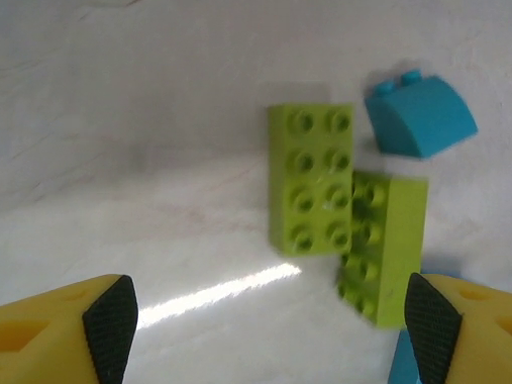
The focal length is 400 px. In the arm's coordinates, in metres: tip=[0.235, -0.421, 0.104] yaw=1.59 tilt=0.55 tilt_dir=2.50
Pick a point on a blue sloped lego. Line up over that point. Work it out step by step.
Blue sloped lego: pixel (421, 114)
Going straight down, the gripper lands at: (203, 223)
Gap right in the picture ≈ 0.088 m
Gap up in the picture ≈ 0.045 m
Picture right, in the arm's axes = (cos(yaw), sin(yaw)) = (cos(1.59), sin(1.59)) = (-0.019, 1.000)
Picture up, in the arm's axes = (-sin(yaw), cos(yaw)) = (-1.000, -0.019)
Move = gap right × picture right + gap up × picture up = 0.088 × (-0.019, 1.000) + 0.045 × (-1.000, -0.019) = (-0.047, 0.087) m
Goal = tip + move = (0.235, -0.421) + (-0.047, 0.087) = (0.188, -0.334) m
Distance to move = √((-0.047)² + 0.087²) = 0.099 m
Lined up before moving (within 0.02 m)? 0.099 ≥ 0.02, so no
